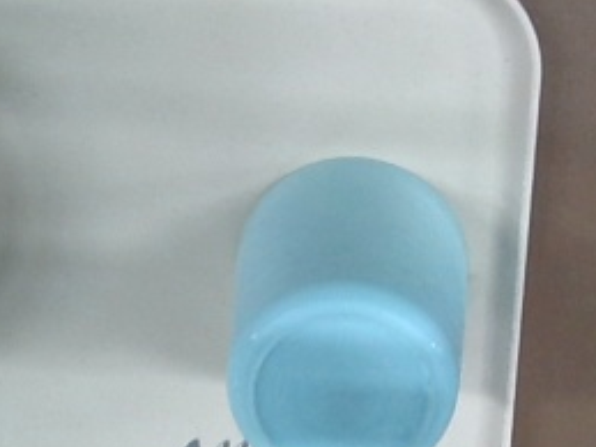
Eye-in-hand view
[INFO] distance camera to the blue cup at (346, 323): 20.9 centimeters
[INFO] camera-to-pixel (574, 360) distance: 30.1 centimeters
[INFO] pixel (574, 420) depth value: 30.9 centimeters
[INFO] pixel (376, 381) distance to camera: 21.2 centimeters
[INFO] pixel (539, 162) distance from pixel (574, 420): 9.6 centimeters
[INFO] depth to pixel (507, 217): 28.4 centimeters
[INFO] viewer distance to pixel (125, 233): 29.6 centimeters
